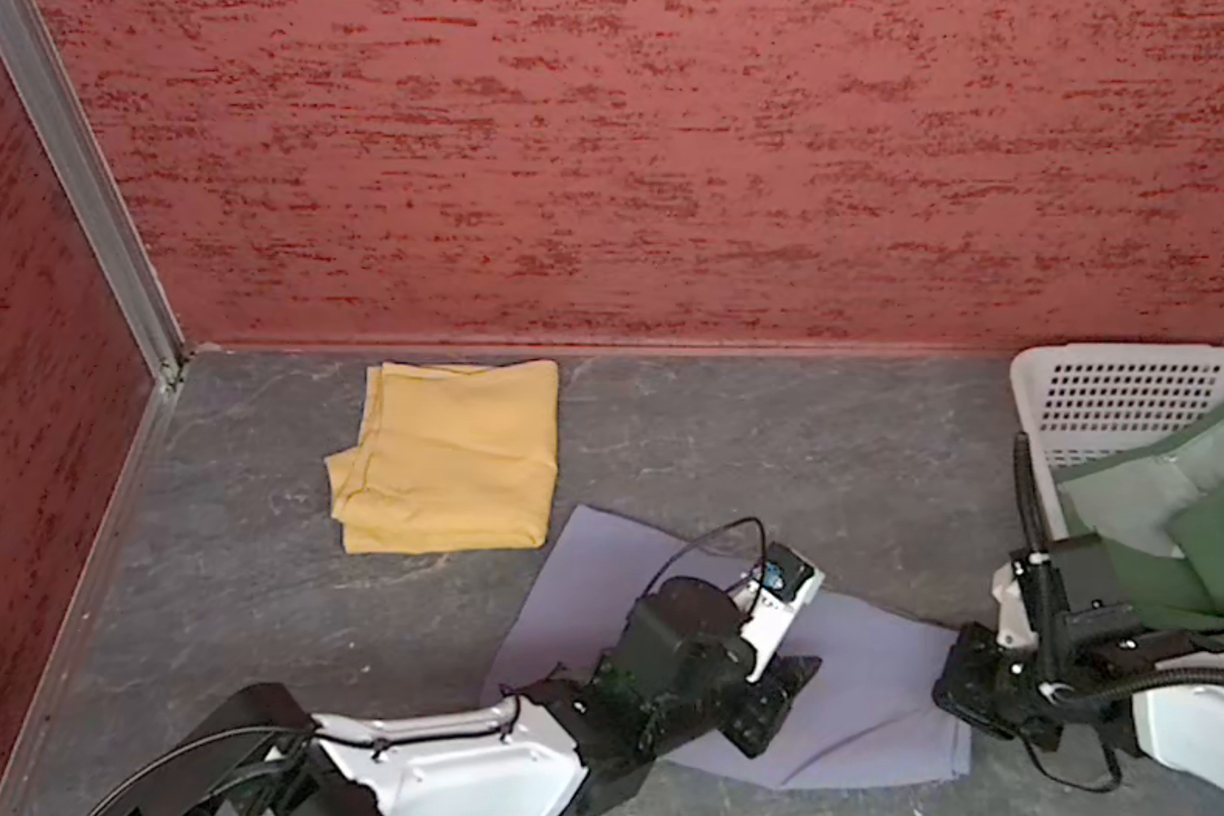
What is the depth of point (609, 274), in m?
1.201
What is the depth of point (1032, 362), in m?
1.110
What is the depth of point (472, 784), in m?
0.569
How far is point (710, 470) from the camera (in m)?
1.153
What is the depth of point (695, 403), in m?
1.211
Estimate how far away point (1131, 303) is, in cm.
123.6
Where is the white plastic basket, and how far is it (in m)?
(1071, 403), 1.144 m
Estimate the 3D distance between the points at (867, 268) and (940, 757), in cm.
53.7
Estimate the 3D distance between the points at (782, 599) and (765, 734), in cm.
10.1
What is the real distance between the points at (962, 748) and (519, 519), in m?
0.451
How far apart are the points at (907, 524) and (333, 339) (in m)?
0.676
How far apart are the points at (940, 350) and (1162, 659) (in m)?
0.675
